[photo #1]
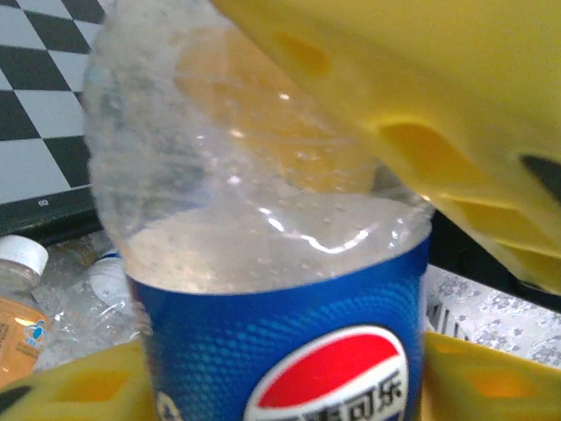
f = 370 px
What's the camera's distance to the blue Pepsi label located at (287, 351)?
Around 4.8 cm.
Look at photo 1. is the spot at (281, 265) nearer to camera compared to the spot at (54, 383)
Yep.
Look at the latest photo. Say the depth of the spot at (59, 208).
Looks like 22.8 cm.
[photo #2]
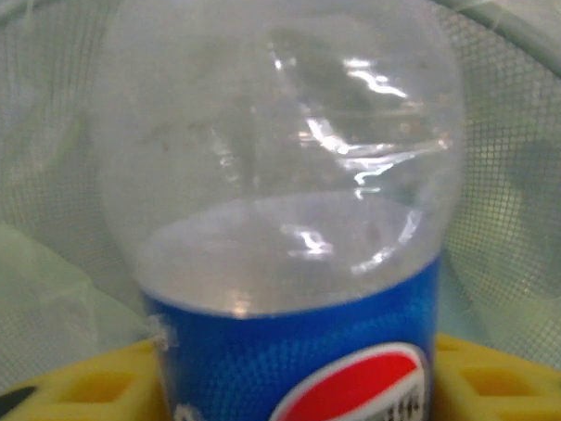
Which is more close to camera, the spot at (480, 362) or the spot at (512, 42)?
The spot at (480, 362) is in front.
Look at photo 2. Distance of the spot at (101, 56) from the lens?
The camera is 15.3 cm from the spot at (101, 56).
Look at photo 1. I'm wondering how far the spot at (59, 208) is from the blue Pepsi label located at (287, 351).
Straight line: 22.8 cm.
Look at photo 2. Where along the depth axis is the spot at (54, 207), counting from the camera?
That's 17.7 cm.
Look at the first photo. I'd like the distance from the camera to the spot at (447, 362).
The spot at (447, 362) sits about 6.9 cm away.
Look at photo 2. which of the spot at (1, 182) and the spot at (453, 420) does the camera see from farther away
Looks like the spot at (1, 182).
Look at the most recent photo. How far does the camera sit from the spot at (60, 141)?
16.7 cm from the camera.
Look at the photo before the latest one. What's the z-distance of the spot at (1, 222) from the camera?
That's 20.2 cm.
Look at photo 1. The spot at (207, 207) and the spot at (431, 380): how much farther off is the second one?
Around 2.1 cm deeper.
